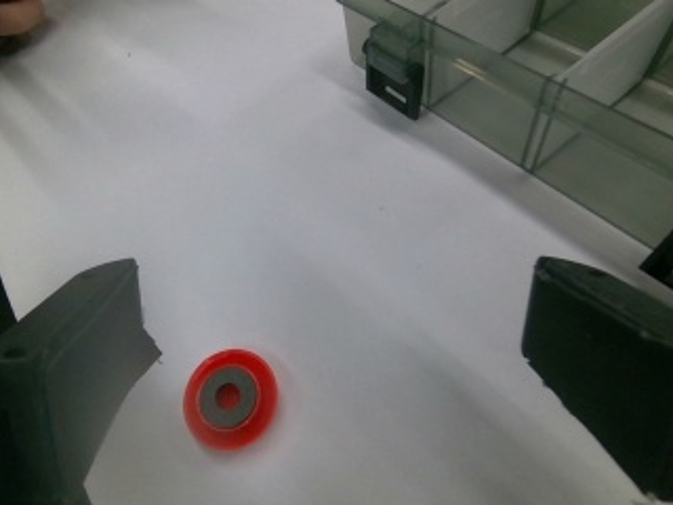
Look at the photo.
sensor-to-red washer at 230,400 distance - 13.5cm
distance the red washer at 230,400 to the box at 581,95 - 13.1cm
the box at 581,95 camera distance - 12.9cm
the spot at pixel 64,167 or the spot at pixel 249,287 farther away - the spot at pixel 64,167
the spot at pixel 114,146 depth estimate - 20.9cm
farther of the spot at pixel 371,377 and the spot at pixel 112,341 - the spot at pixel 371,377
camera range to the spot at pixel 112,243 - 17.9cm
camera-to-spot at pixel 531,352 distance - 9.5cm
